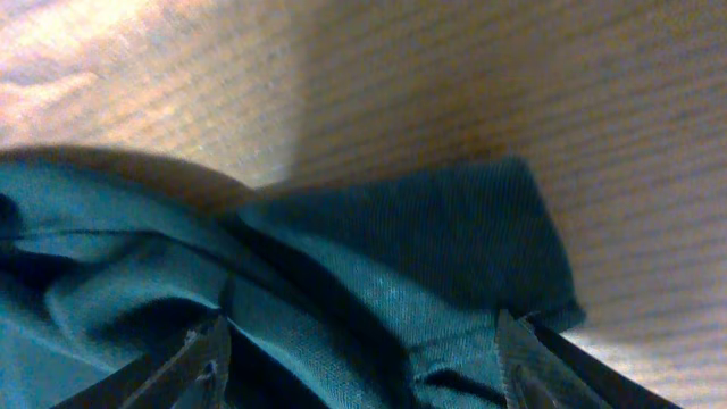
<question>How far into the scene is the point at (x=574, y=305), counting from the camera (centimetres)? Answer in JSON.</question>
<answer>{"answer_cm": 9.5}</answer>
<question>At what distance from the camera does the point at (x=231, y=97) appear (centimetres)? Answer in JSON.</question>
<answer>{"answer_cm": 10.5}</answer>
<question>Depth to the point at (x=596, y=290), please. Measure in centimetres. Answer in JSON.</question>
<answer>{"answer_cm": 9.3}</answer>
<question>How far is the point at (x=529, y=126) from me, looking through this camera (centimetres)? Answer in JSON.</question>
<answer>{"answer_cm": 8.8}</answer>
